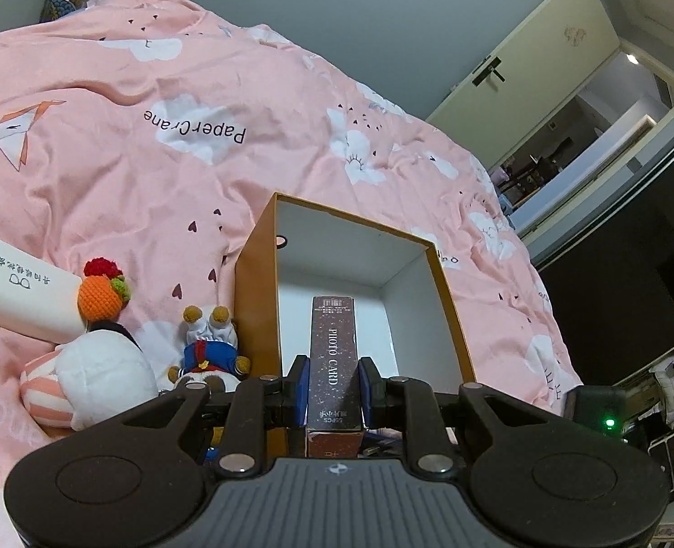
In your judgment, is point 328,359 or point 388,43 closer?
point 328,359

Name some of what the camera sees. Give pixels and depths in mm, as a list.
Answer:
- photo card box [334, 356]: 146 mm
- orange box [257, 271]: 301 mm

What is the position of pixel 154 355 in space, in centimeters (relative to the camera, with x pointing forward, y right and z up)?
(25.3, -15.6, -6.9)

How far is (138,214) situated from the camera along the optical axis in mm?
327

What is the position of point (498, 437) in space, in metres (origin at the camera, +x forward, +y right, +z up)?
(0.062, 0.036, -0.036)

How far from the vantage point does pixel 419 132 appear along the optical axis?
112.6 cm

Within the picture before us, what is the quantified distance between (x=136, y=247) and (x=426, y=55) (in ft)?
6.564

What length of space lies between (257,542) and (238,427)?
37 mm

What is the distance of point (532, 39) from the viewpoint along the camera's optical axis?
4.731 ft

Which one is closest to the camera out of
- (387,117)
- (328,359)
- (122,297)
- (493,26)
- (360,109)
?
(328,359)

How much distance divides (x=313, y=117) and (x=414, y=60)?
5.250 ft

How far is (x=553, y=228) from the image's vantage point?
73.44 inches

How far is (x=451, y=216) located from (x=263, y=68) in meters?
0.564

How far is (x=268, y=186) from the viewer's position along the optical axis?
0.457 meters

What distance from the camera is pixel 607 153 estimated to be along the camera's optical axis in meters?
2.111

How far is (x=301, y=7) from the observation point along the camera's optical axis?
1373mm

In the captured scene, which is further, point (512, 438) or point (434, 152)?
point (434, 152)

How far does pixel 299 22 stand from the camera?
1443 millimetres
